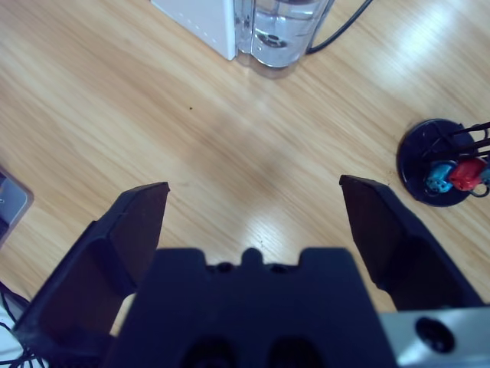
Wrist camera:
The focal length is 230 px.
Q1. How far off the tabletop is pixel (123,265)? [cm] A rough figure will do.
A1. 19

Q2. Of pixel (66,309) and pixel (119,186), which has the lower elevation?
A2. pixel (119,186)

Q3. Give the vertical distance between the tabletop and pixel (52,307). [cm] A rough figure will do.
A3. 22

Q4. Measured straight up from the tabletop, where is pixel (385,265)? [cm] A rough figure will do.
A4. 19

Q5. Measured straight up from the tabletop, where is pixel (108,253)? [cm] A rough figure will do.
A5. 20

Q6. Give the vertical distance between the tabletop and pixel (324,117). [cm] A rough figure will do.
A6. 0

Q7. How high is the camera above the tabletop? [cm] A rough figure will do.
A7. 27

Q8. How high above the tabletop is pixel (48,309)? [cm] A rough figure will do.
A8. 22

